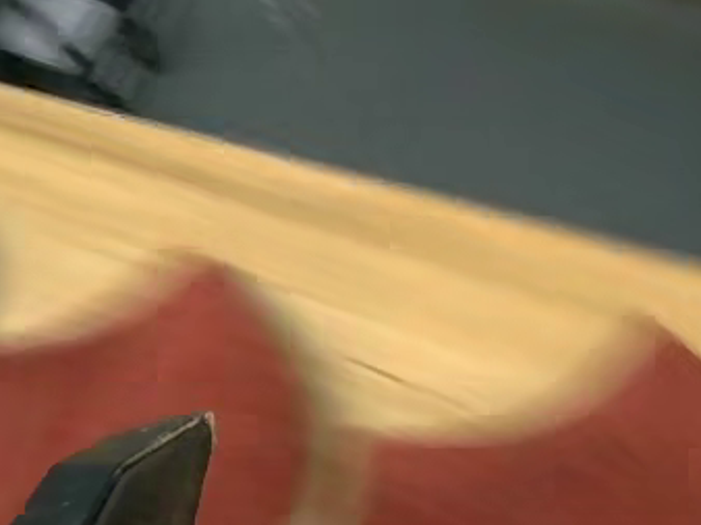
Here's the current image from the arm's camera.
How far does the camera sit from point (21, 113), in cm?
22.5 cm
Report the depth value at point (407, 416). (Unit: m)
0.175 m
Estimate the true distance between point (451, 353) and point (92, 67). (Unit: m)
0.794 m
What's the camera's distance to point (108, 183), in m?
0.211 m
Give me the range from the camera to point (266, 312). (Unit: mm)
190 mm
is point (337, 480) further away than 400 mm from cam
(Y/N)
N
